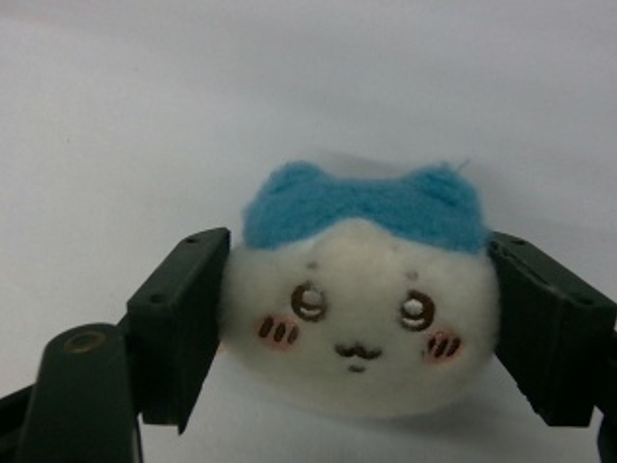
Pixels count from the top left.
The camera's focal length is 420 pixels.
Scanning this photo from bottom to top, which do you reach first, the plush toy or the blue tuft?
Answer:
The plush toy
Moving your eyes downward from the top of the picture, which do you hit first: the plush toy or the blue tuft?
Answer:
The blue tuft
Stitching this image onto the right end of a panorama, would the blue tuft sit nearer the stitch line than the far edge?
Answer:
No
